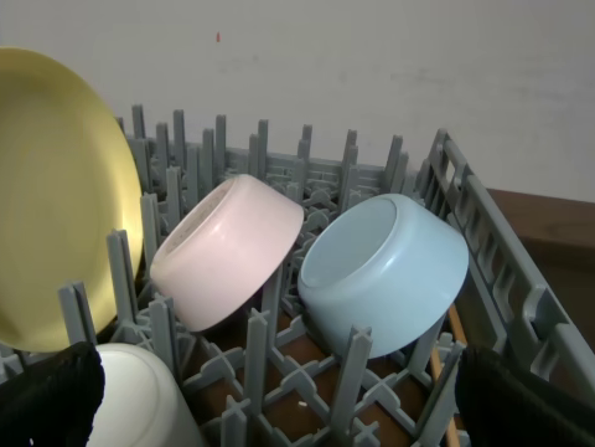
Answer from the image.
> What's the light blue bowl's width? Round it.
Something like 10 centimetres.
